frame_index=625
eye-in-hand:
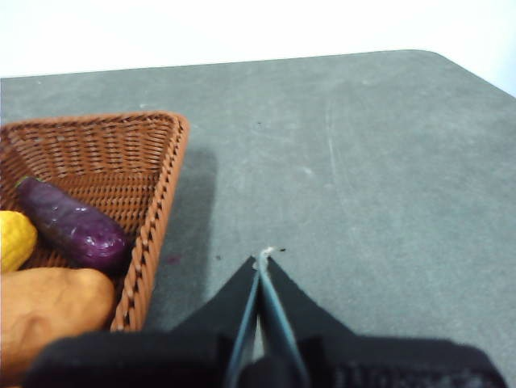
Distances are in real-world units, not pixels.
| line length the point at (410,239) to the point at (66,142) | 34 cm |
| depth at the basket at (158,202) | 25 cm |
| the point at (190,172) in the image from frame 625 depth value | 40 cm |
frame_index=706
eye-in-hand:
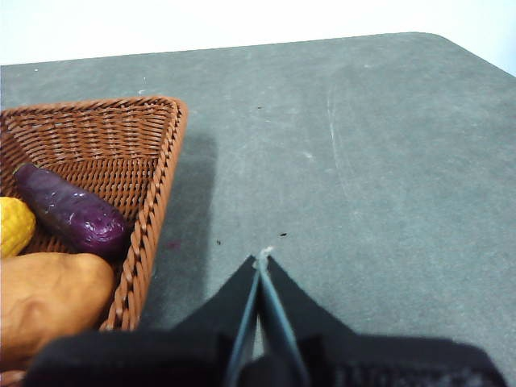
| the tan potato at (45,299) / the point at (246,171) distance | 22 cm |
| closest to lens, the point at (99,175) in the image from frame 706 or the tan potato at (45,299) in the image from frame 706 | The tan potato at (45,299) in the image from frame 706 |
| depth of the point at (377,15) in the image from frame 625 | 69 cm |
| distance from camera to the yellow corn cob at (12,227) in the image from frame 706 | 25 cm |
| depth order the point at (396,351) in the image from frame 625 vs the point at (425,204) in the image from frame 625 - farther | The point at (425,204) in the image from frame 625 |
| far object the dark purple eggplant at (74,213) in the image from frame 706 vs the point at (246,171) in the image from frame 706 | The point at (246,171) in the image from frame 706 |
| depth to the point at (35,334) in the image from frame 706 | 17 cm |
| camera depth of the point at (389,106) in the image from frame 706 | 47 cm |
